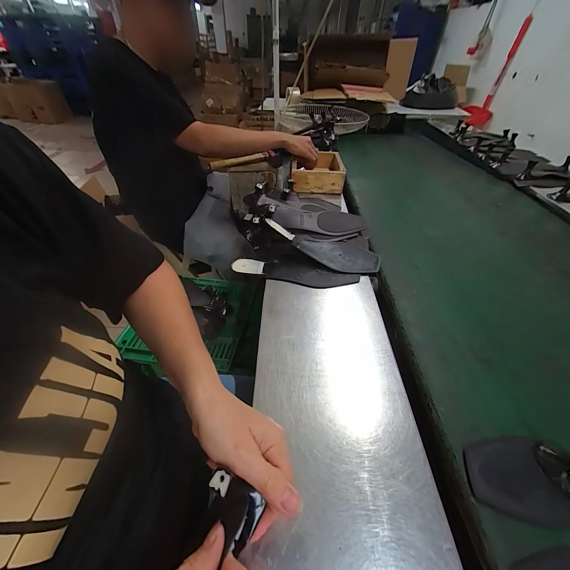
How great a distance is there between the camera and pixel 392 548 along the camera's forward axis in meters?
0.228

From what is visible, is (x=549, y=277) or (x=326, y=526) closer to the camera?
(x=326, y=526)

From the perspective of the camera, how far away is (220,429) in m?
0.213

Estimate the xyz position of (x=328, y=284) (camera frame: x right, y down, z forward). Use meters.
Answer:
(0.080, 0.000, 0.464)

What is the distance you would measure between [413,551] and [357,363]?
7.14 inches

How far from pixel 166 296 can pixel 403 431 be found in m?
0.326

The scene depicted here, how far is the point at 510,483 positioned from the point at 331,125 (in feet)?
3.524

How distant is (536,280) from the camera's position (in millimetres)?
534

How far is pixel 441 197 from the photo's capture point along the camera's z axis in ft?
2.627

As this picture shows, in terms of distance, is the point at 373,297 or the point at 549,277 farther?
the point at 549,277

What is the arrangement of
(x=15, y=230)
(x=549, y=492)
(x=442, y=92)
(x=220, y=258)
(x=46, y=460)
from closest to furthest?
(x=46, y=460), (x=15, y=230), (x=549, y=492), (x=220, y=258), (x=442, y=92)

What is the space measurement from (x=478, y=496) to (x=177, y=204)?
3.552 feet

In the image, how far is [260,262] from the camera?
507 millimetres

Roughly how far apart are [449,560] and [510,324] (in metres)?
0.380

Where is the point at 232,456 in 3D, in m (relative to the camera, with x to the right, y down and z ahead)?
(-0.042, 0.139, 0.206)

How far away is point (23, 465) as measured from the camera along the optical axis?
0.136m

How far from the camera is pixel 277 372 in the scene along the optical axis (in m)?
0.346

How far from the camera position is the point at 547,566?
0.236 m

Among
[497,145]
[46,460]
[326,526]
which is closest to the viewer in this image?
[46,460]

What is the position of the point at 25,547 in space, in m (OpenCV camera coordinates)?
(-0.133, 0.135, 0.131)

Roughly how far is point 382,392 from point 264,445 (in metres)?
0.178

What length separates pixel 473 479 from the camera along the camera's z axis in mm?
280

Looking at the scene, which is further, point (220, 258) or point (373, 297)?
point (220, 258)
